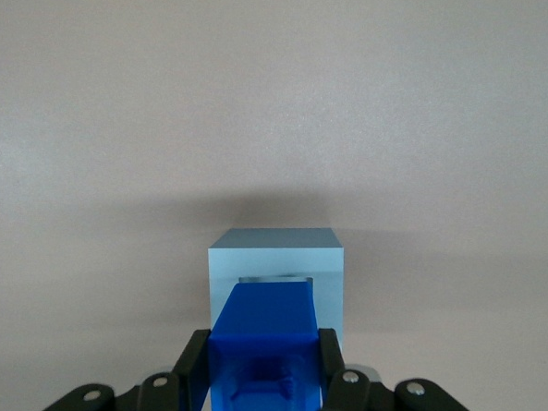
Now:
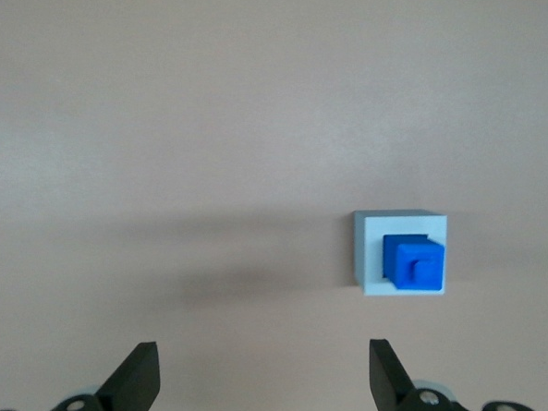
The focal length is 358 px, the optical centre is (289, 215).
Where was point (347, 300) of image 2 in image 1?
hidden
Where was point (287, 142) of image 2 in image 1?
[122, 129]
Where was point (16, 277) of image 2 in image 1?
out of view
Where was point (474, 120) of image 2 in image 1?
[406, 94]
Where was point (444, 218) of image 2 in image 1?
[342, 251]
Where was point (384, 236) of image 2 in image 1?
[237, 284]
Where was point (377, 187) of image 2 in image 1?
[261, 197]
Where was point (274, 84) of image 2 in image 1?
[96, 38]
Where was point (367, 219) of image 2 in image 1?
[211, 251]
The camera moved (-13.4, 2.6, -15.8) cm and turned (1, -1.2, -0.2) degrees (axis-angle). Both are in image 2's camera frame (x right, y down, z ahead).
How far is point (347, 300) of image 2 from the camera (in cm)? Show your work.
In image 1: hidden, so can't triangulate
Depth by eye ≈ 48.9 cm
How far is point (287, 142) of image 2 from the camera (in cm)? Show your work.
In image 1: (122, 129)
Lens distortion: small
Without the rotation = (122, 129) rotated by (-1, 1.2, 0.2) degrees = (132, 136)
Parallax in x = 132 − 287 = -155 px
Pixels from centre = 132 − 289 = -157 px
Depth = (focal length × move right − pixels from centre × move ahead) / parallax = (358 × (-13.4) − (-157) × (-15.8)) / (-155) = (-4797.2 − 2480.6) / (-155) = -7277.8 / (-155) = 47.0 cm
